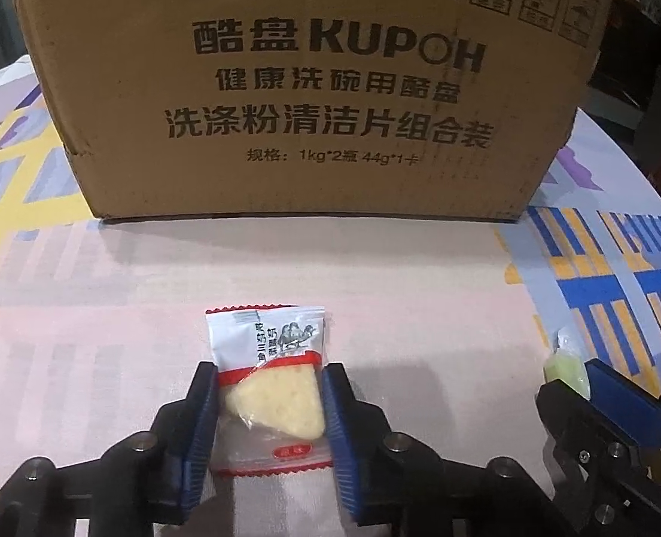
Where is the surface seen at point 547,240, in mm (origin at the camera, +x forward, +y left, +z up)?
(190, -129, 17)

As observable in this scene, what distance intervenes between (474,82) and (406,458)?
0.422 feet

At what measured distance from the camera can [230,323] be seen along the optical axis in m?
0.121

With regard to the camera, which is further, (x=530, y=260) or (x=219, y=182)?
(x=530, y=260)

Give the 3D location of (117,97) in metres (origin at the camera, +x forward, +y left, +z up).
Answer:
(0.109, 0.076, 0.065)

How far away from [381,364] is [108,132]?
0.461 feet

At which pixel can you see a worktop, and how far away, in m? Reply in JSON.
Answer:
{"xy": [47, 341], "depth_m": 0.120}

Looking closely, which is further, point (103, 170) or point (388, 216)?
point (388, 216)

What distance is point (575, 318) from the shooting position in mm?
159

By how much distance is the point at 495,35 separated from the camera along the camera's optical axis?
0.105 metres

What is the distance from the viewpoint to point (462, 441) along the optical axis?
11.8cm

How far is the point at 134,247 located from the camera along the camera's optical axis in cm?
15.5

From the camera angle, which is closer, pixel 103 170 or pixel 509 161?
pixel 103 170

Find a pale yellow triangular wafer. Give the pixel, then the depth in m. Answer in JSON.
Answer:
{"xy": [271, 389], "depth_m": 0.114}

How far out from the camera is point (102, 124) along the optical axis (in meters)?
0.117

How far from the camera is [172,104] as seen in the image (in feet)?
0.383

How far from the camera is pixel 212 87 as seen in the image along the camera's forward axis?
11.5 cm

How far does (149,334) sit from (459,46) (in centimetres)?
16.0

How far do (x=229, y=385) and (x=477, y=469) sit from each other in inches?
3.20
